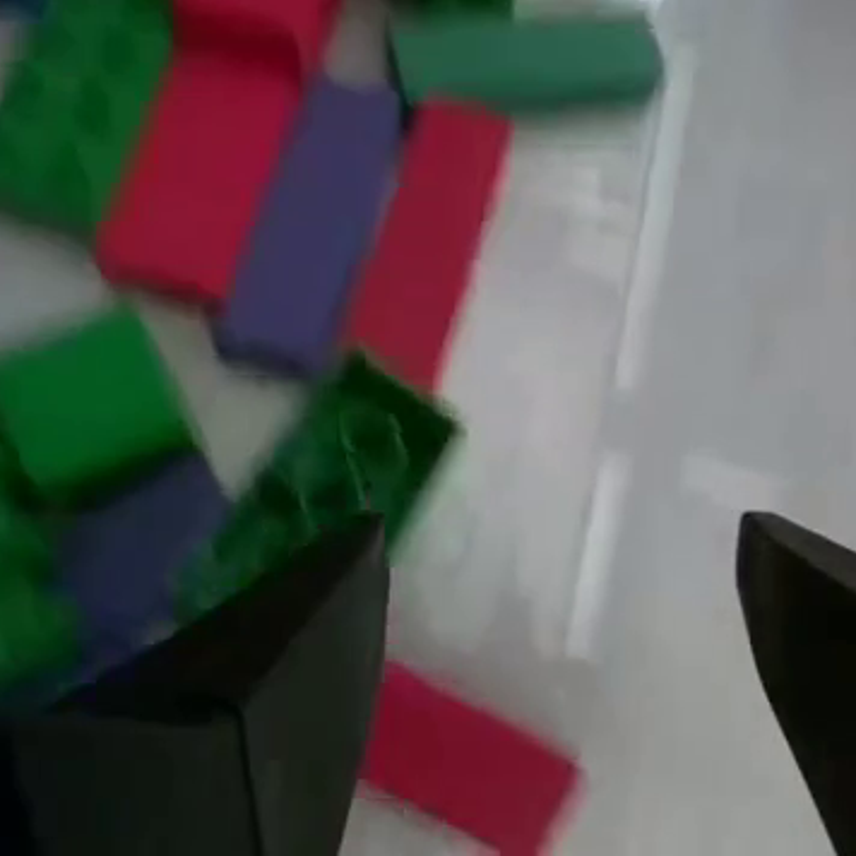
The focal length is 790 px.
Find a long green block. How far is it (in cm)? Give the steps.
Pixel: (82, 390)
Endpoints: (10, 441), (167, 375)
Size in the image = √((167 - 10)² + (441 - 375)²) = 170 px
True size ≈ 3.1 cm
Distance = focal length × true size / size in the image = 790 × 3.1 / 170 = 14.4 cm
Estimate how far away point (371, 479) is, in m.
0.16
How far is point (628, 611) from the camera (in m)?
0.19
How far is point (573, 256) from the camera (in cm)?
21.0
